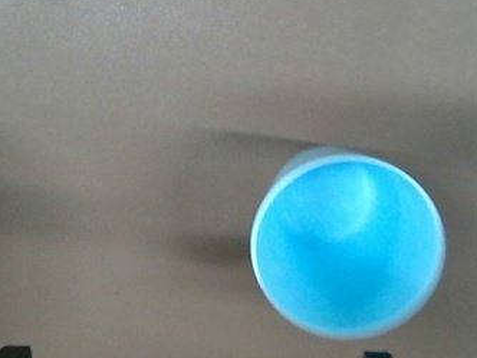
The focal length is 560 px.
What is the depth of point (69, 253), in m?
0.320
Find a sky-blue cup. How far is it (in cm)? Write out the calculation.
Position in the image: (348, 235)
Opposite edges: (262, 204), (433, 290)
Size in pixels = sqrt((433 - 262)^2 + (290 - 204)^2) = 191 px
True size ≈ 9.3 cm
Distance from the camera = focal length * true size / size in pixels = 560 * 9.3 / 191 = 27.3 cm
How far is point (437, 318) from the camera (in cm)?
31.6
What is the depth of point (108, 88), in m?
0.298
